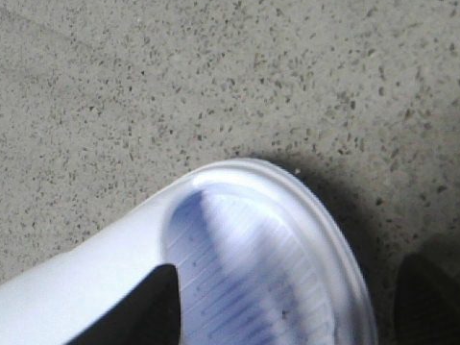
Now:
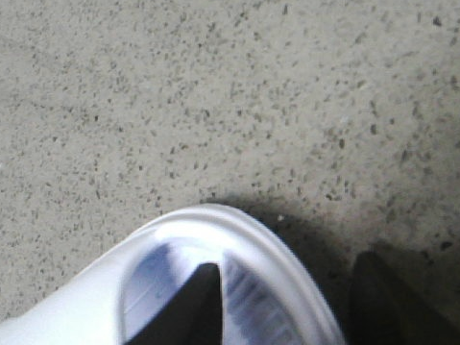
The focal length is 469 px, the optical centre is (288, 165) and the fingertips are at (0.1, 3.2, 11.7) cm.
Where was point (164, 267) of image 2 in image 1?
[197, 214]
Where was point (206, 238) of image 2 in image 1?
[239, 184]
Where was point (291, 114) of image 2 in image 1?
[308, 81]
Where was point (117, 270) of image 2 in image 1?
[160, 210]
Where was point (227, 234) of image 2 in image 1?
[258, 181]
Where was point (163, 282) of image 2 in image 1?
[196, 227]
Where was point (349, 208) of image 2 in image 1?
[358, 160]
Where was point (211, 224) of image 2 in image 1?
[244, 172]
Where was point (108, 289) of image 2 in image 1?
[151, 223]
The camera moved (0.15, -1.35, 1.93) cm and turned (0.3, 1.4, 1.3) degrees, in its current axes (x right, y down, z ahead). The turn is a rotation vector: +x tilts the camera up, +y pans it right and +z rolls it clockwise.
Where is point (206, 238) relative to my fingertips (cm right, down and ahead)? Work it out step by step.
Same point in image 1: (239, 184)
Lens distortion: small
Corrected for the turn = (239, 184) rotated by (-0.3, -1.4, -1.3) degrees = (228, 188)
Disparity in y = 188 - 238 = -50 px
Pixels from centre = 188 - 165 = 23 px
Depth = (focal length * move down - pixels from centre * move ahead) / disparity = (469 * (-1.35) - 23 * 1.93) / (-50) = (-633.15 - 44.39) / (-50) = -677.54 / (-50) = 13.6 cm
Right of the camera = (x - centre x) * depth / focal length = (206 - 288) * 13.6 / 469 = -2.4 cm
Down from the camera = (y - centre y) * depth / focal length = (238 - 165) * 13.6 / 469 = 2.1 cm
Offset = (right, down, depth) - fingertips = (-2.4, 2.1, 13.6) - (0.1, 3.2, 11.7) = (-2.5, -1.1, 1.9) cm
Between the fingers? no
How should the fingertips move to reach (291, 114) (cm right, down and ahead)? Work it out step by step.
Same point in image 1: (308, 81)
Lens distortion: small
Corrected for the turn = (308, 81) rotated by (-0.3, -1.4, -1.3) degrees = (295, 83)
Disparity in y = 83 - 114 = -31 px
Pixels from centre = 83 - 165 = -82 px
Depth = (focal length * move down - pixels from centre * move ahead) / disparity = (469 * (-1.35) - (-82) * 1.93) / (-31) = (-633.15 - (-158.26)) / (-31) = -474.89 / (-31) = 15.3 cm
Right of the camera = (x - centre x) * depth / focal length = (291 - 288) * 15.3 / 469 = 0.1 cm
Down from the camera = (y - centre y) * depth / focal length = (114 - 165) * 15.3 / 469 = -1.7 cm
Offset = (right, down, depth) - fingertips = (0.1, -1.7, 15.3) - (0.1, 3.2, 11.7) = (0.0, -4.9, 3.6) cm
Between the fingers? no
